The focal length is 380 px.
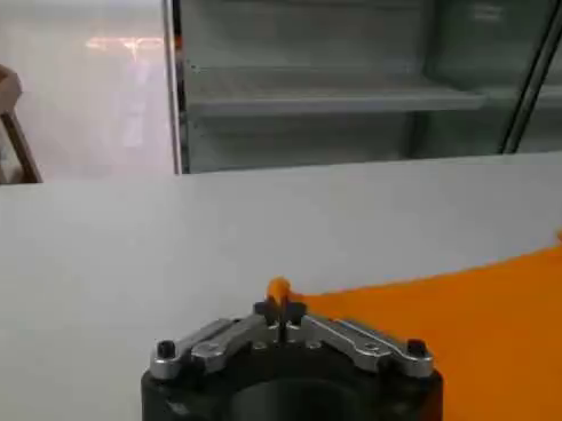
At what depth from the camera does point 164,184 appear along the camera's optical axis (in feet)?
1.33

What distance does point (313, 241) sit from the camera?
32.9cm

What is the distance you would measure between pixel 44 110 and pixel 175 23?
915mm

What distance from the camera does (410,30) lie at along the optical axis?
1382 mm

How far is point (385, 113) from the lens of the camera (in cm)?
148.0

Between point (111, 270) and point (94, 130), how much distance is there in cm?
136.1

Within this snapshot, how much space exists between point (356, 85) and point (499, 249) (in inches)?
37.69

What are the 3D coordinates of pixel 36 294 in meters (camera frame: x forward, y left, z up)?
(0.247, 0.169, -0.058)

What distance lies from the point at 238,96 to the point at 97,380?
888mm

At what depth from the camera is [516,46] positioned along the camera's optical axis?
1.09m

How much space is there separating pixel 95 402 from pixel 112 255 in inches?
5.03

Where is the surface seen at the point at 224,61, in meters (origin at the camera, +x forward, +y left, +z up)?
(1.248, 0.189, 0.496)

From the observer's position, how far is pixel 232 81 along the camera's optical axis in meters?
1.12

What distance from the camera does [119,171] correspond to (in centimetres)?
153.5

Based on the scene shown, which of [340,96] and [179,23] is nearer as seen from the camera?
[179,23]

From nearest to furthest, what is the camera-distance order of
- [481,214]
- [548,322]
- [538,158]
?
[548,322]
[481,214]
[538,158]

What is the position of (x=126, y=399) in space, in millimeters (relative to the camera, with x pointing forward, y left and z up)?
(189, 81, -98)

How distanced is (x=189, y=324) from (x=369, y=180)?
0.939 feet

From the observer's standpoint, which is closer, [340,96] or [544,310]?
[544,310]

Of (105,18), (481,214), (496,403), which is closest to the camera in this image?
(496,403)

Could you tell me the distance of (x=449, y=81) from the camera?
1337mm

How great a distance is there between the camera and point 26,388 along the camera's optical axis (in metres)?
0.19

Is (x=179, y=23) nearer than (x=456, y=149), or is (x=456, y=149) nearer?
(x=179, y=23)
